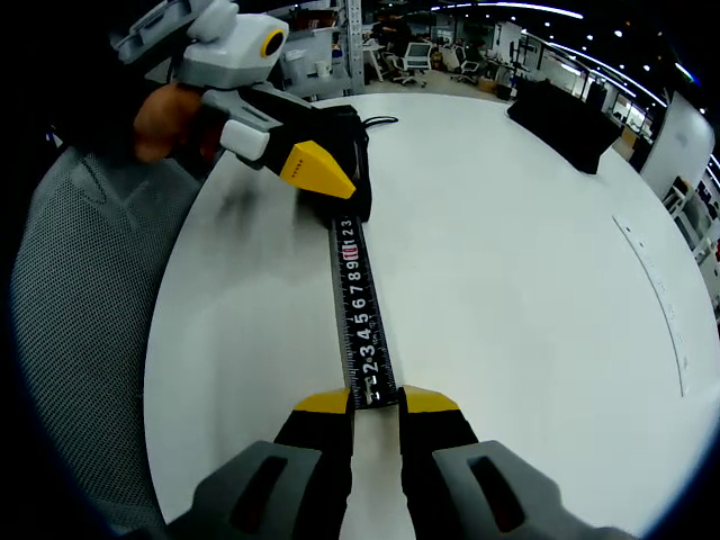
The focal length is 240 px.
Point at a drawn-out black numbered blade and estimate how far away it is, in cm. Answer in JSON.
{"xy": [366, 357], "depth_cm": 12.1}
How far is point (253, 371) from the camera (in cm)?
13.1
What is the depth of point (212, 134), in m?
0.131
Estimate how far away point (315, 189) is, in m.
0.146
